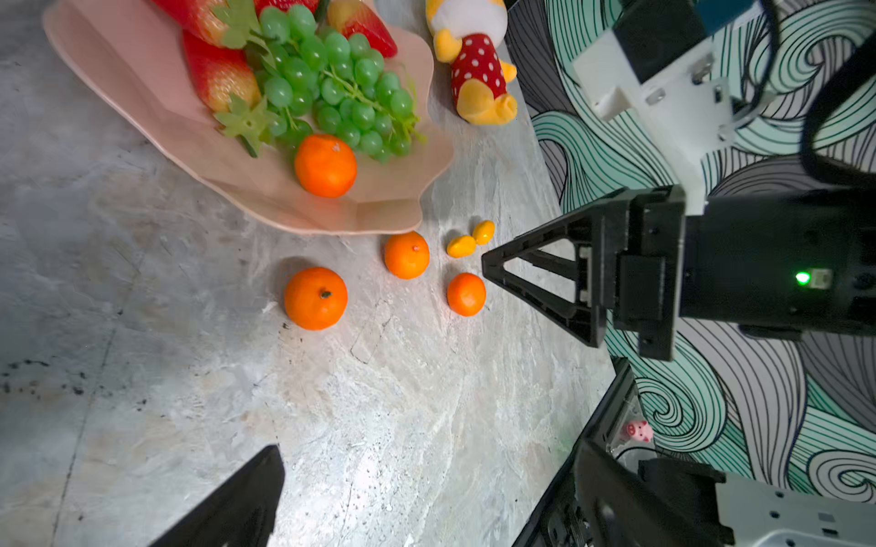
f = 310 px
Suppose a robot must pull the strawberry at pixel (223, 76), not push it, so it lines up with the image centre. Which side of the strawberry at pixel (223, 76) should the gripper hold, right or left?

right

Which way should a virtual pan shift the view, left or right, so that the fruit bowl at pixel (114, 38) drifts toward the centre?

left

Quick one, camera's view: which side of the tangerine at pixel (315, 299) is closer to the gripper, left or right?

right

